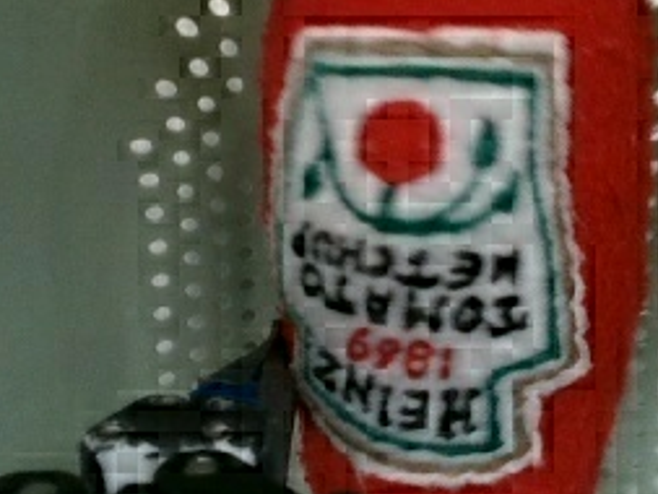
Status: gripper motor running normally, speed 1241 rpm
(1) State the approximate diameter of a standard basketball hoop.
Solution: About 18 inches (46 cm).
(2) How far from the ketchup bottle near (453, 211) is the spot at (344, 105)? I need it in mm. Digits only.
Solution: 25
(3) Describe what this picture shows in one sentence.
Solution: A red plush ketchup bottle with an upside-down Heinz label is seen up close, with dark gripper parts at the lower left and a pale greenish background dotted with light spots.
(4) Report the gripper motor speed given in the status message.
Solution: The gripper motor speed is 1241 rpm.
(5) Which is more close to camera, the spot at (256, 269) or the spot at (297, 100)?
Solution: spot at (297, 100)
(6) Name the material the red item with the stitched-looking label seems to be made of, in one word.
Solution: Fabric
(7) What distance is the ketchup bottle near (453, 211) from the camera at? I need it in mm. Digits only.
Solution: 134
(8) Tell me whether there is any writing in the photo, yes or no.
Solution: Yes, there is writing.
